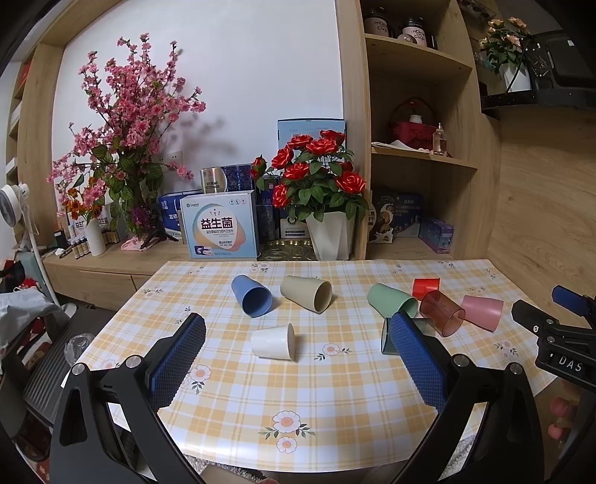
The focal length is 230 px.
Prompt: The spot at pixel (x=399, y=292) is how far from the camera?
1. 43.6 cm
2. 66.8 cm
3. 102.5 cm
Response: 1

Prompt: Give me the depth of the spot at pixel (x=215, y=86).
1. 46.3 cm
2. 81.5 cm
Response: 2

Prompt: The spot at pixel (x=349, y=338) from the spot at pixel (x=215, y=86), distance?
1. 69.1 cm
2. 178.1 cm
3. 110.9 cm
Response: 3

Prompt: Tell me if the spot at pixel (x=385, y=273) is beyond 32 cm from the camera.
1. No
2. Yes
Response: 2

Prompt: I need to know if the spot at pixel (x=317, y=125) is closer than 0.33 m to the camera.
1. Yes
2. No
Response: 2

